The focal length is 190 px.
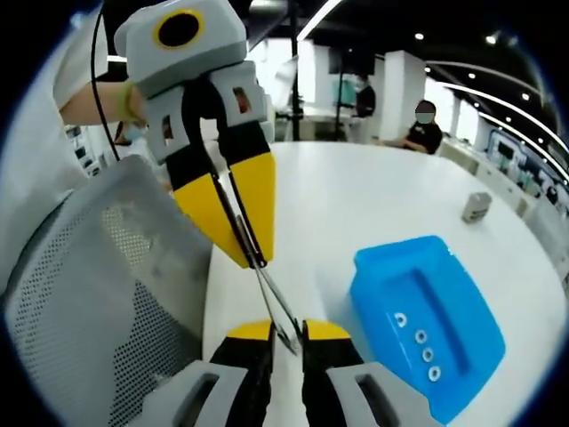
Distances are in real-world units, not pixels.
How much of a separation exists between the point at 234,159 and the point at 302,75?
4.270m

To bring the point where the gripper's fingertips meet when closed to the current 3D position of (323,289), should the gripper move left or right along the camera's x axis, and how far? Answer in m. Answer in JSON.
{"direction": "right", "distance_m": 0.034}

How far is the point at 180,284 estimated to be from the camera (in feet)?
0.580

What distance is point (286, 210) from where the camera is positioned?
29.7 cm

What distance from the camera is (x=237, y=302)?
0.173 metres

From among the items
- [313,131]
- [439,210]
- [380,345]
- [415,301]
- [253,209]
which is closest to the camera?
[253,209]

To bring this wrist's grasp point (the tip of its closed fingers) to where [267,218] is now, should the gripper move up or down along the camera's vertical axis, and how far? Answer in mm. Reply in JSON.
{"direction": "up", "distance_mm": 66}

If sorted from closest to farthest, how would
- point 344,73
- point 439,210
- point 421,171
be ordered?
point 439,210
point 421,171
point 344,73

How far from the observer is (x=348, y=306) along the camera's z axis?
16.9 cm

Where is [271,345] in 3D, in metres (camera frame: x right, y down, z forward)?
(-0.007, 0.053, 0.073)

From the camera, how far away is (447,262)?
14.7cm

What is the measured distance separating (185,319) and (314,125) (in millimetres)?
2686

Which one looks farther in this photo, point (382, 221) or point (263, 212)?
point (382, 221)

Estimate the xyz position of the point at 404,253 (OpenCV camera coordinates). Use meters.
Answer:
(0.121, 0.026, 0.167)

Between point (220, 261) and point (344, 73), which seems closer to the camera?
point (220, 261)

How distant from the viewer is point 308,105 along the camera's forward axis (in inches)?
134.51

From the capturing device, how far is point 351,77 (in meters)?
1.291

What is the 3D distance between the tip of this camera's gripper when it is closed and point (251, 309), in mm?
60

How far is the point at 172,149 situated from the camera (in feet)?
0.263

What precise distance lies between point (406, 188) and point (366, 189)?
0.414 feet

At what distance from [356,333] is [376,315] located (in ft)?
0.118

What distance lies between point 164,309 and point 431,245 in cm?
29.4

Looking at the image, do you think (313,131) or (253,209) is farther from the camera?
(313,131)

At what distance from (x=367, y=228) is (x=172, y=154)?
0.854 feet

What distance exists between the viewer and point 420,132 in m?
1.410

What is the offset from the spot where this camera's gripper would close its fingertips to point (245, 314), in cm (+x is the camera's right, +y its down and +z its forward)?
(-4.3, 2.1, 3.8)

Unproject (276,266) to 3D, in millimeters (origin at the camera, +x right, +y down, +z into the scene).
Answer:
(-12, 44, 210)
